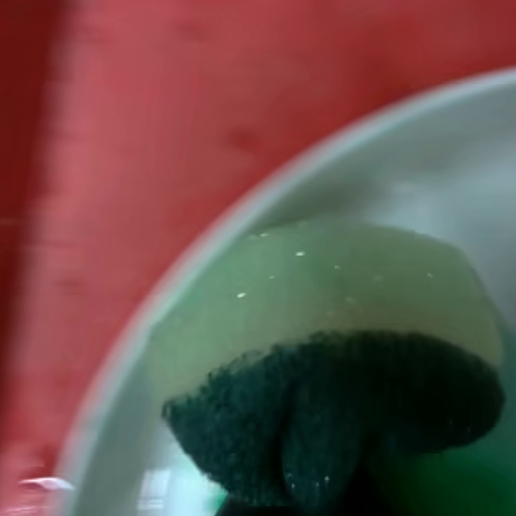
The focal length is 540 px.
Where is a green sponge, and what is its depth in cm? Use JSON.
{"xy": [325, 348], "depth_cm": 8.6}
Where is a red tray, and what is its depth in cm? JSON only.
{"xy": [131, 93], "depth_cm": 9.3}
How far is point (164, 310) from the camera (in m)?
0.09
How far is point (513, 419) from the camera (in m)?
0.11
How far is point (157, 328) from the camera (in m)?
0.09
